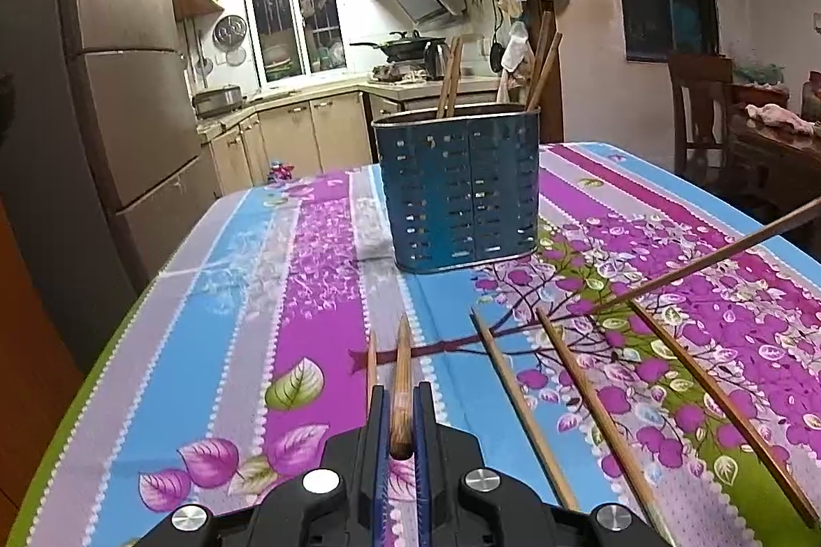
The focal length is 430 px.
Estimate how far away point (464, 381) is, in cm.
27.5
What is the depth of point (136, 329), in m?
0.38
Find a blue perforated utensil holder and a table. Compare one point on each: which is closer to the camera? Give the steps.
Blue perforated utensil holder: pixel (460, 189), depth: about 36.6 cm
Table: pixel (233, 297), depth: about 41.4 cm
Compare the depths: 36.6 < 41.4
Closer to the camera: blue perforated utensil holder
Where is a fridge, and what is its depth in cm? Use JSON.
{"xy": [121, 39], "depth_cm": 71.1}
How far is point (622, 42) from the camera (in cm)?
139.3
